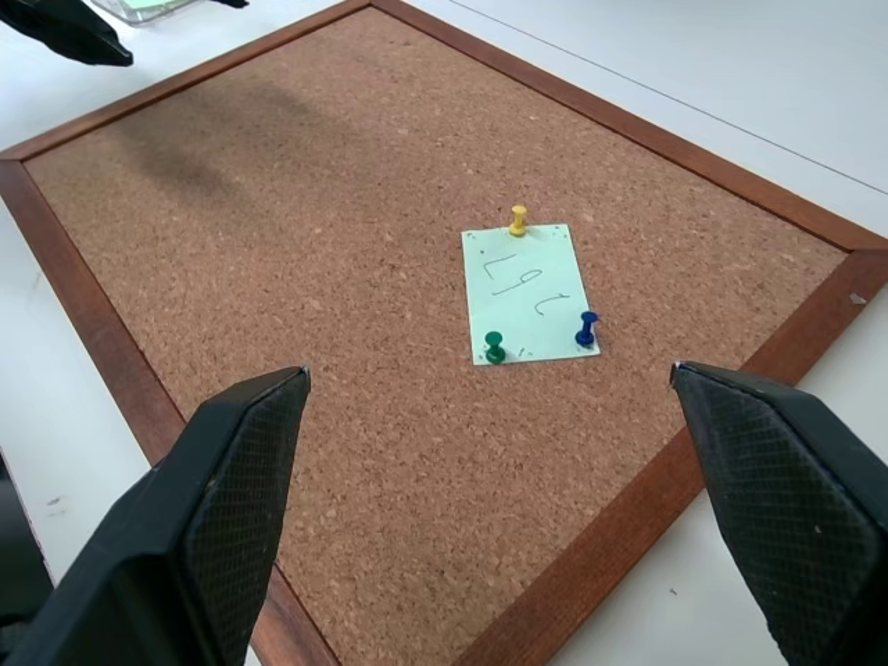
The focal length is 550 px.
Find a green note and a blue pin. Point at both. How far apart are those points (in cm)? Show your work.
Green note: at (530, 294), depth ≈ 23.6 cm
Blue pin: at (586, 329), depth ≈ 22.0 cm
Difference in the image plane ≈ 2.5 cm
Depth difference = 23.6 - 22.0 = 1.6 cm
Total distance = √(difference in the image plane² + depth difference²) = √(2.5² + 1.6²) = 3.0 cm
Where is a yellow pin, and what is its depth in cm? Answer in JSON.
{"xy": [516, 217], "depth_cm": 25.4}
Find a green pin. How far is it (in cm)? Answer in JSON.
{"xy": [496, 348], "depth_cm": 21.9}
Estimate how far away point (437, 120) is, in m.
0.317
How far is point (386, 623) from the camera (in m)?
0.166
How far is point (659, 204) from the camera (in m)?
0.264
